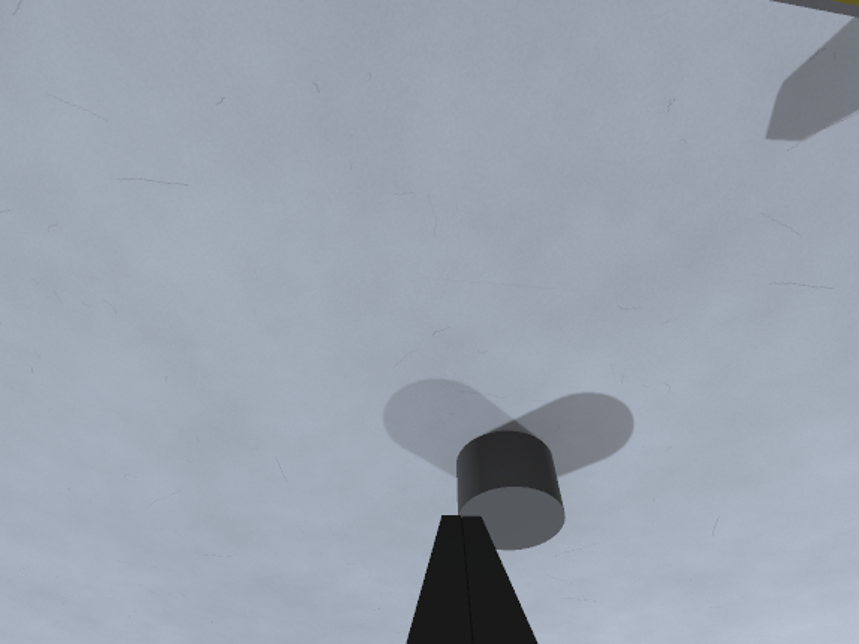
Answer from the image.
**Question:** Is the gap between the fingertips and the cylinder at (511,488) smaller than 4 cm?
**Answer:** no

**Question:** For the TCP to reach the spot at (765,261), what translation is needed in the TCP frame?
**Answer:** 8.9 cm to the right, then 3.4 cm up, then 7.0 cm forward

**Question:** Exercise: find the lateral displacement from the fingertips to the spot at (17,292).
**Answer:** 13.7 cm to the left

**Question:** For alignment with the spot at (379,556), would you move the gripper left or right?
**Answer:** left

